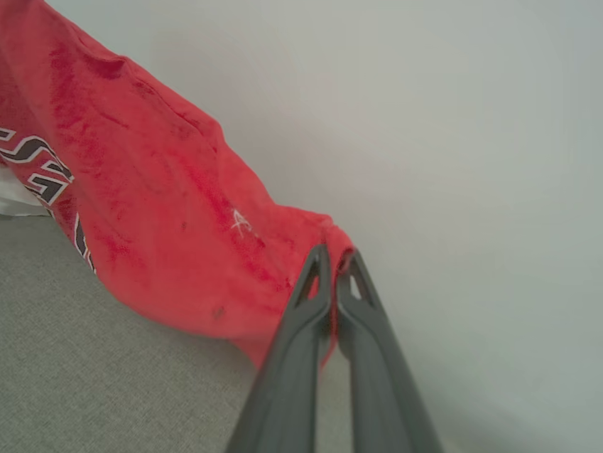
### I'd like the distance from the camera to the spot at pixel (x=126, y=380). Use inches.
9.6 in

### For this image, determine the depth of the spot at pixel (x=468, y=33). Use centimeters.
23.7 cm

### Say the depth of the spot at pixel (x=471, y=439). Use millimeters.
461 mm

